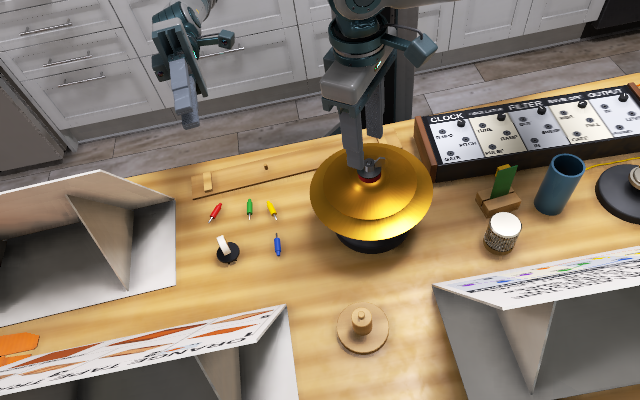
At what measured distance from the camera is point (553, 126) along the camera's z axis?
0.816m

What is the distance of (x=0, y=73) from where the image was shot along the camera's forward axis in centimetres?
181.3

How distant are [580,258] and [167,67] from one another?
2.357ft

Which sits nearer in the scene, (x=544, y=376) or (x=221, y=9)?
(x=544, y=376)

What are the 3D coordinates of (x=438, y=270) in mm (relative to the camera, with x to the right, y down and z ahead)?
(195, 116, 729)

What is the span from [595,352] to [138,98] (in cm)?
199.5

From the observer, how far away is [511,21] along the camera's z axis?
6.727 feet

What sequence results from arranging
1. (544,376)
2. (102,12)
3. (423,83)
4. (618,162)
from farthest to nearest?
(423,83)
(102,12)
(618,162)
(544,376)

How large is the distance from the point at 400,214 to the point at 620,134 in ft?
1.458

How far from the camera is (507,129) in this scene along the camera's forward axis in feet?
2.707

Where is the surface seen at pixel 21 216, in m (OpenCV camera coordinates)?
(-0.485, 0.027, 0.721)

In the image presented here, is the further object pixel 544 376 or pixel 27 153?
pixel 27 153

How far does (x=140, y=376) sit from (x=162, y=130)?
1761 millimetres

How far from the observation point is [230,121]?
222.3 cm

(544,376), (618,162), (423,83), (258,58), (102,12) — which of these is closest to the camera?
(544,376)

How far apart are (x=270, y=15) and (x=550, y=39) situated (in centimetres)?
142.8

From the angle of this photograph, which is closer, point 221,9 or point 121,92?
point 221,9

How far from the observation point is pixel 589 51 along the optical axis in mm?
2216

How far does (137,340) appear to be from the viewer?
0.626 meters

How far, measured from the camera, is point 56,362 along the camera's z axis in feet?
1.851

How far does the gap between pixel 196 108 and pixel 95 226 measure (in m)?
0.249

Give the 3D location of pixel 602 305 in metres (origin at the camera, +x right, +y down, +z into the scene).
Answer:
(0.421, 0.157, 0.661)

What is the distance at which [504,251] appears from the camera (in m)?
0.722
